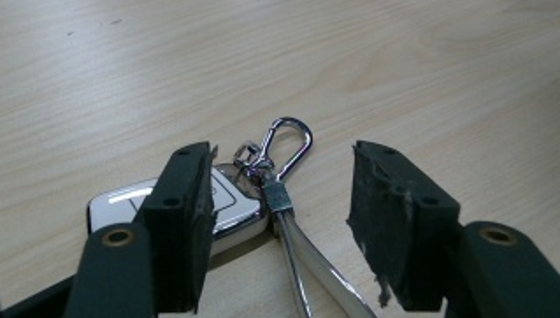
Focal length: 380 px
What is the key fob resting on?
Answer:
A wood-grain surface
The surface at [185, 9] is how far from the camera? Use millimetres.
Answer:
285
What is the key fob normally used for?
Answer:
Locking and unlocking a car
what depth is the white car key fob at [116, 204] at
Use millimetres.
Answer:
148
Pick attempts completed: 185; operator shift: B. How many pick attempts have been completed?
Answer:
185 pick attempts have been completed.
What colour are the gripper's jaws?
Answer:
The gripper's jaws are black.
